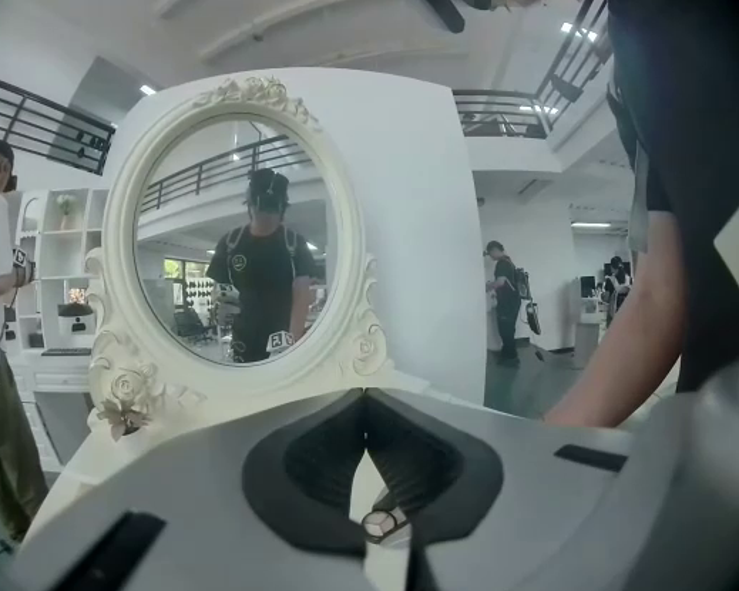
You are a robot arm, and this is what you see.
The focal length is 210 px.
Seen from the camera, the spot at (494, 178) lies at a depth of 2221 millimeters.
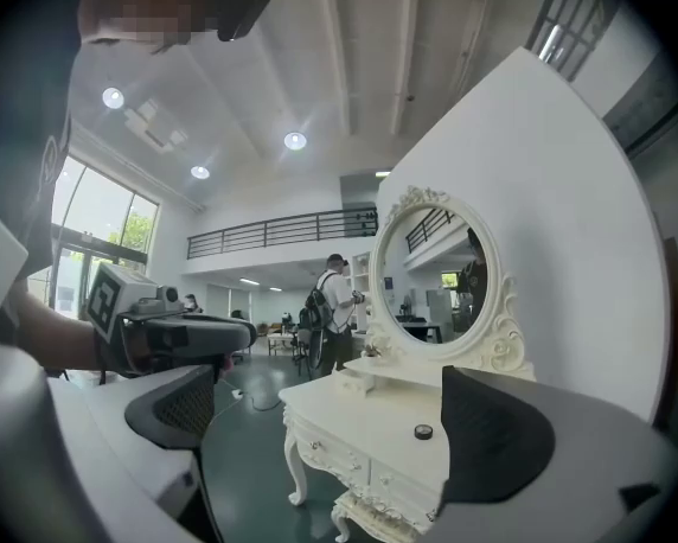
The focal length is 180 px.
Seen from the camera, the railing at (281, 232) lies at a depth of 3870 millimeters.
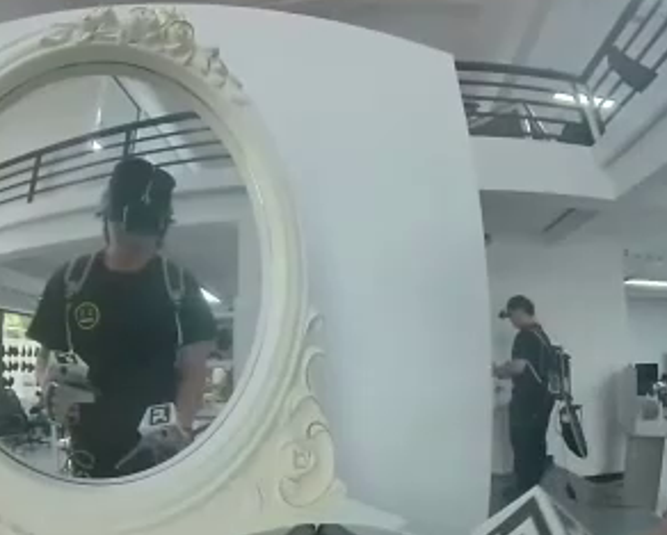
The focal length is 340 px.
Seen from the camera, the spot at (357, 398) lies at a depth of 650 millimeters.
